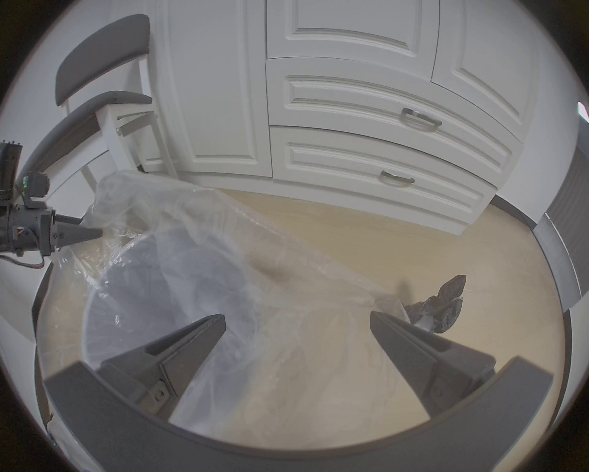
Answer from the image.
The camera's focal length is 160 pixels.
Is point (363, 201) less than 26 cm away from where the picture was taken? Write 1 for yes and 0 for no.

0

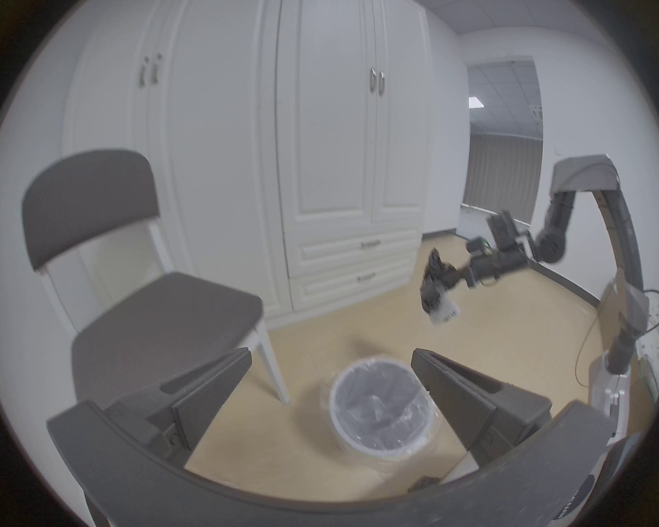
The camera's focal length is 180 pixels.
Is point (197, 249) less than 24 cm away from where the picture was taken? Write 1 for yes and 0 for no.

0

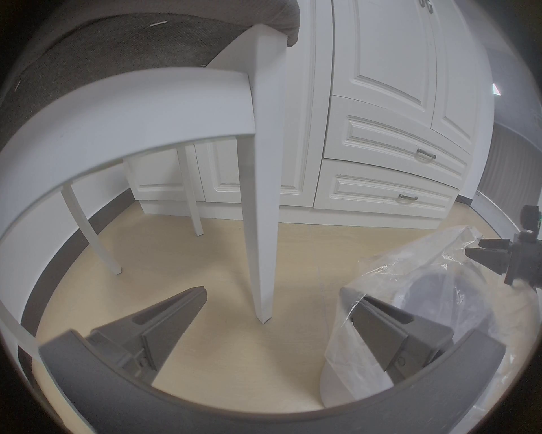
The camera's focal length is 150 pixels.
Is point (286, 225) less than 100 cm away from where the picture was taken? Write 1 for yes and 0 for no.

1

